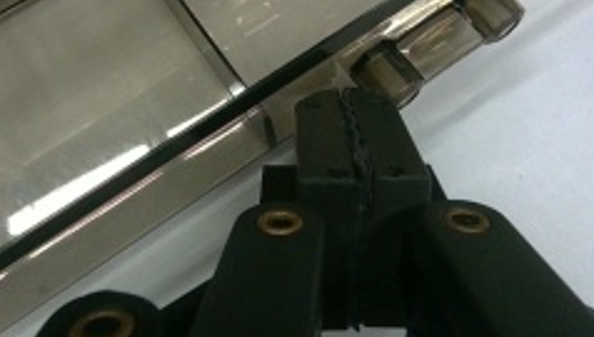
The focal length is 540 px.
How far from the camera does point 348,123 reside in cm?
8.6

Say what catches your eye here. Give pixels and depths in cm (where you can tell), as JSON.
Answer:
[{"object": "box", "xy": [71, 68], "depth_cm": 12.2}, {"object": "clear latch", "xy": [435, 43]}]

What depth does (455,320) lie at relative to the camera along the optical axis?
0.06 metres

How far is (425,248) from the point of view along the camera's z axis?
0.07 meters

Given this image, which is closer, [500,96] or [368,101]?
[368,101]

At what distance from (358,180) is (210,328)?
1.15 inches

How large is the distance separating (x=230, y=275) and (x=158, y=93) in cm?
6.8

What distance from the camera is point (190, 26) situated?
0.12 m

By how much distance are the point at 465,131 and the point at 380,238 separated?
4.5 centimetres

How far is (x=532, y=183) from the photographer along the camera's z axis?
10.7 centimetres

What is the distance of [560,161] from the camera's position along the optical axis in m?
0.11

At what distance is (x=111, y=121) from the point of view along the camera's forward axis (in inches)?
4.66

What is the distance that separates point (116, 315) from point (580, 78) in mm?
101

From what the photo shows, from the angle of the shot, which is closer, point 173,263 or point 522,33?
point 173,263

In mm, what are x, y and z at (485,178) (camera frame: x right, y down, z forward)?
(37, 2, 108)

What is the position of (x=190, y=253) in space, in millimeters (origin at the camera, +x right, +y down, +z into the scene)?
(-18, 15, 95)

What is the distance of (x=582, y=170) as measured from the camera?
0.11 meters

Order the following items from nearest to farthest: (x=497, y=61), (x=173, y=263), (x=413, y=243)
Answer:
(x=413, y=243) < (x=173, y=263) < (x=497, y=61)
